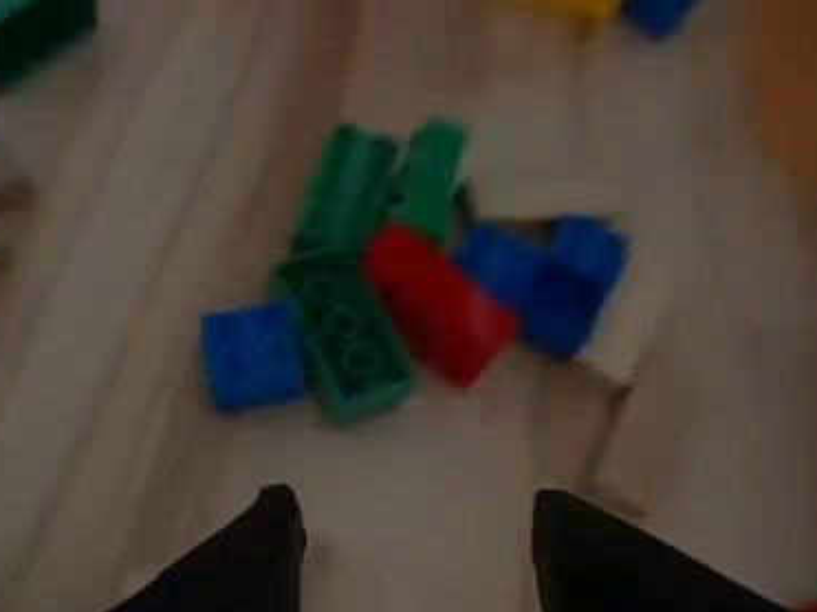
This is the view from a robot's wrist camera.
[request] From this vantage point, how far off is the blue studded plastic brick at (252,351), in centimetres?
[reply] 25.6 cm.
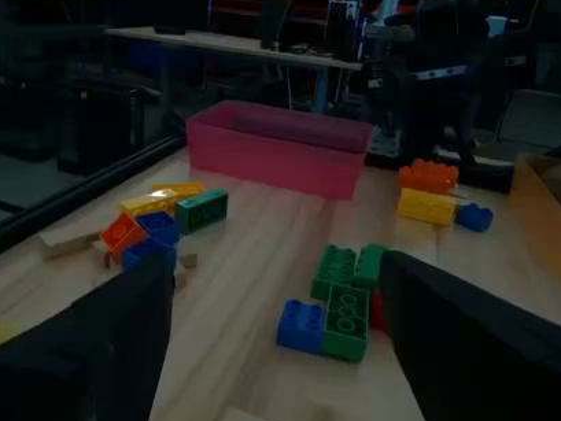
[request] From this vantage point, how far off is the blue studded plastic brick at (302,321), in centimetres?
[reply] 33.1 cm.
